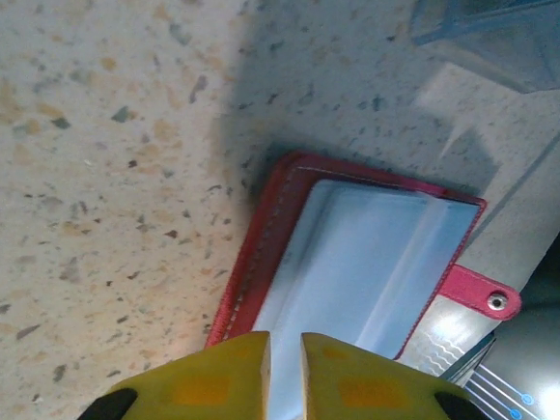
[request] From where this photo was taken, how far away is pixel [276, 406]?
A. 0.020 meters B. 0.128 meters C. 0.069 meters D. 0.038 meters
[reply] B.
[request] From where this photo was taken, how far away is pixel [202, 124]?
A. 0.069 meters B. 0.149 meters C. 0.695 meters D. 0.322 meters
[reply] A.
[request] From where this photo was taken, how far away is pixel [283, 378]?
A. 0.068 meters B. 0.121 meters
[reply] B.
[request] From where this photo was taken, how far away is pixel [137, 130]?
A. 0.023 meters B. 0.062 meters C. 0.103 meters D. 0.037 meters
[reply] B.
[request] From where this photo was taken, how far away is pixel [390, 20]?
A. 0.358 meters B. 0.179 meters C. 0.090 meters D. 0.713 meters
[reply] C.
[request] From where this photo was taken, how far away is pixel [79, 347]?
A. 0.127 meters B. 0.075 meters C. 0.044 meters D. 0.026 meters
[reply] B.
